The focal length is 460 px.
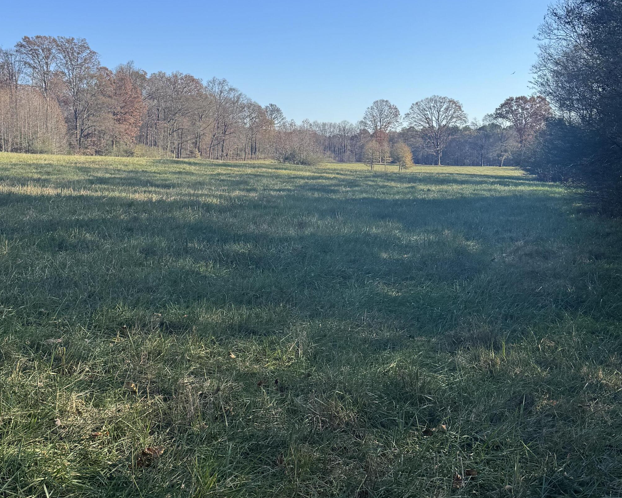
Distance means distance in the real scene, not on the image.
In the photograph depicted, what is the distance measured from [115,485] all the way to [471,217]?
14.4 metres

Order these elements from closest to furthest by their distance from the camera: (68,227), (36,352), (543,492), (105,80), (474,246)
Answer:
1. (543,492)
2. (36,352)
3. (68,227)
4. (474,246)
5. (105,80)

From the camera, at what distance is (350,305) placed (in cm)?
619

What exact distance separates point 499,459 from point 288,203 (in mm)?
13235

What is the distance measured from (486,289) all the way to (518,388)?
10.8ft

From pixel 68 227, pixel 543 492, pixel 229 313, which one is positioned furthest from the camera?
pixel 68 227

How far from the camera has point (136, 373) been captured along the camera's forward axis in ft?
12.1

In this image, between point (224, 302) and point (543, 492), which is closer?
point (543, 492)

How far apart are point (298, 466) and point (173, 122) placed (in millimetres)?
75595

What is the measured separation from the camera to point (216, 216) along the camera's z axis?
11417 millimetres

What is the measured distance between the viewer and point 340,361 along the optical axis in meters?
4.36

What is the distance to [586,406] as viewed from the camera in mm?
3909

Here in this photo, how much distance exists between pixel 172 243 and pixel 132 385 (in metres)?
4.92

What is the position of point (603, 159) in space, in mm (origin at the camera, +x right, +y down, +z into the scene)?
(8962, -2786, 15389)

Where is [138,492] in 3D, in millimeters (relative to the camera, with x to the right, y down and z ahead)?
(-928, 1304, 2424)

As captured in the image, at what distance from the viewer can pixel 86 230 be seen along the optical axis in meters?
8.45

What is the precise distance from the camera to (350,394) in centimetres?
372

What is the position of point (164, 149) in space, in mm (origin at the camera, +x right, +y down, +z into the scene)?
(-24278, -16392, 74289)

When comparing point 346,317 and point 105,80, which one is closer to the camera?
point 346,317

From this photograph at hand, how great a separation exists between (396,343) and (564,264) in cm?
489

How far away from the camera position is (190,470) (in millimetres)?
2573

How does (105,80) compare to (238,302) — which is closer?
(238,302)

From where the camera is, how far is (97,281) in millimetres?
5745
